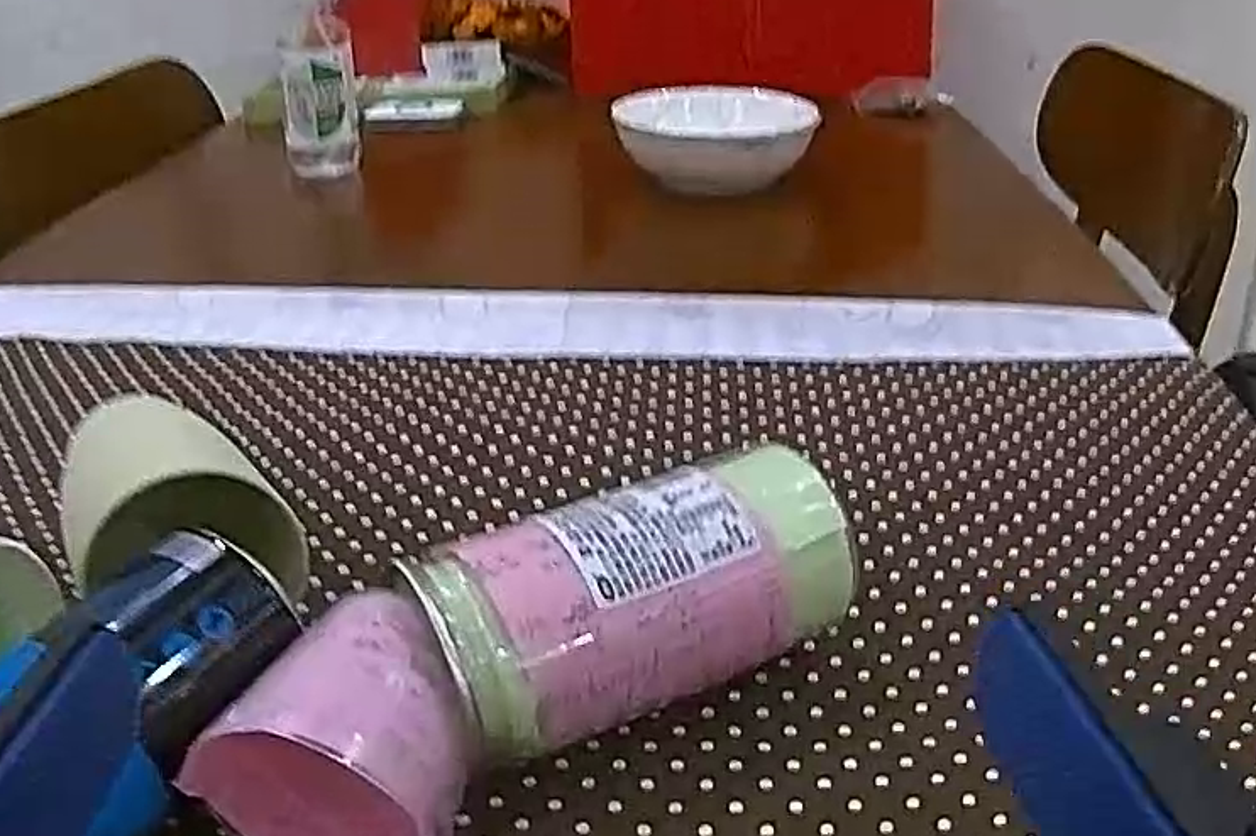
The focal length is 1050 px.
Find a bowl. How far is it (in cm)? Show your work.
Position in the image: (696, 139)
Endpoints: (622, 141), (811, 141)
Size in the image = 811 - 622 = 189 px
Physical size ~ 14.7 cm
Distance = focal length * physical size / size in the image = 1050 * 14.7 / 189 = 81.7 cm
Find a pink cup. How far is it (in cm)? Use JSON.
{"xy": [339, 765], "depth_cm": 22.4}
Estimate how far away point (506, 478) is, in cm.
44.0
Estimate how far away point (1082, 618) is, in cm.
32.8
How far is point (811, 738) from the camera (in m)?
0.295
